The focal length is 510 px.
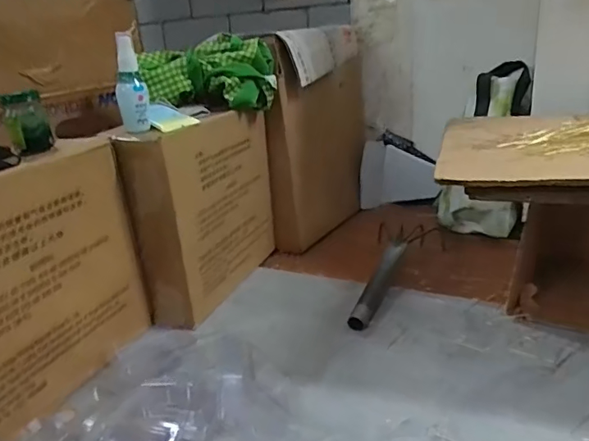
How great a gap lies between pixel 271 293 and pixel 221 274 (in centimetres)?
8.5

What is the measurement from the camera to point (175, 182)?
0.650m

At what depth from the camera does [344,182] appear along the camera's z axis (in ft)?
3.488

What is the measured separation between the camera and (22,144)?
0.590 meters

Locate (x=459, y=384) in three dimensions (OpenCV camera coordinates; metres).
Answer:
(0.185, 0.184, 0.568)

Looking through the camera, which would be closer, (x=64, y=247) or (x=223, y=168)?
(x=64, y=247)

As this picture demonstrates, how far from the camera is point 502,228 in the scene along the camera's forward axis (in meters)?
0.919

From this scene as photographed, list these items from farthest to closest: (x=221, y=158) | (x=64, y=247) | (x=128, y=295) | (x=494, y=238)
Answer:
(x=494, y=238), (x=221, y=158), (x=128, y=295), (x=64, y=247)

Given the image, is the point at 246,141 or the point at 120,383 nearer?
the point at 120,383

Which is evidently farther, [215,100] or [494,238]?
[494,238]

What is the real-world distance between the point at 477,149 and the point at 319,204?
41.1cm

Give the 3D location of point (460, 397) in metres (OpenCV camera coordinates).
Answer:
(0.179, 0.191, 0.548)

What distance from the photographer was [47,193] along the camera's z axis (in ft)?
1.816

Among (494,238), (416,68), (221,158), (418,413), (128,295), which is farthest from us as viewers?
(416,68)

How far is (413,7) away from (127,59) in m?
0.622

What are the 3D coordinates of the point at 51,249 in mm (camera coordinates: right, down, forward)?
(-271, 32, 566)

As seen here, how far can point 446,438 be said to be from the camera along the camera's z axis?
498mm

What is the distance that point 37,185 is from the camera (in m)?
0.542

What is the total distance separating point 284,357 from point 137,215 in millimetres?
271

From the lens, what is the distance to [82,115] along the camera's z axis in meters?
0.849

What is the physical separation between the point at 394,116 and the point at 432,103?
9.8 centimetres

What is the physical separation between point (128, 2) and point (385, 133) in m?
0.579

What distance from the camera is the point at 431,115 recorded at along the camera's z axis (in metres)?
1.088
